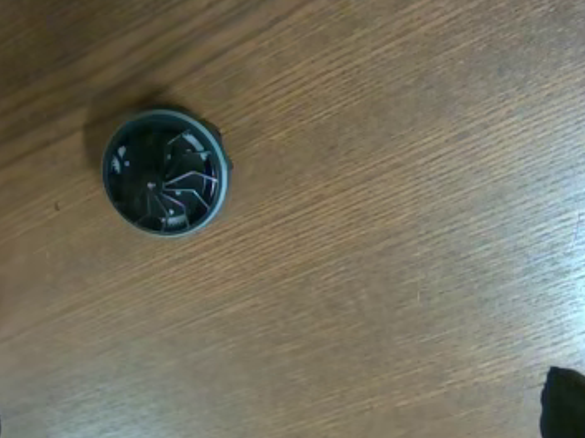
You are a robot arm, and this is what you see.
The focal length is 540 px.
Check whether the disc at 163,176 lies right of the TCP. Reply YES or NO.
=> NO
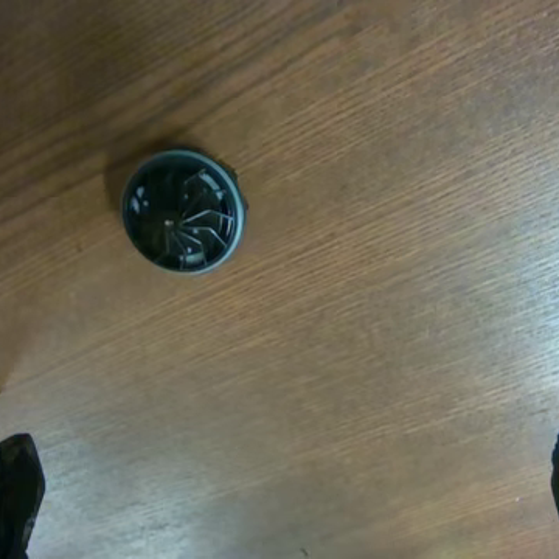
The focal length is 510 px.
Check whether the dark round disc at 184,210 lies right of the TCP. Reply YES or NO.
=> NO
